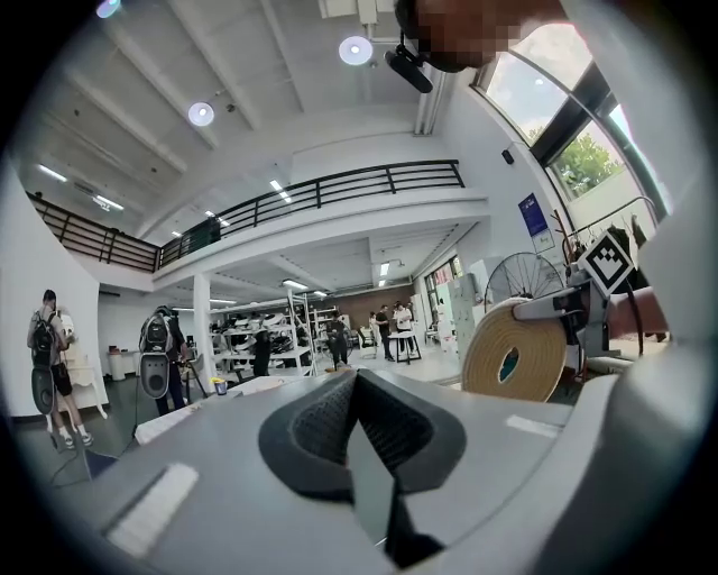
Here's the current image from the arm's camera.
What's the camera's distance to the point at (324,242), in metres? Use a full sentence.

The point at (324,242) appears at a camera distance of 2.51 metres.

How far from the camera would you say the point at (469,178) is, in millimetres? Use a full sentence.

The point at (469,178) lies at roughly 2400 millimetres from the camera.

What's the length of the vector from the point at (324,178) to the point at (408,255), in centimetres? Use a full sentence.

The point at (324,178) and the point at (408,255) sit about 296 centimetres from each other.

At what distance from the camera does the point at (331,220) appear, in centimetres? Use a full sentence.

The point at (331,220) sits 241 centimetres from the camera.

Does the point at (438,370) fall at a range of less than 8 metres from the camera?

yes

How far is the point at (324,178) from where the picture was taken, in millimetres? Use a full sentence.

The estimated depth of the point at (324,178) from the camera is 2750 millimetres.

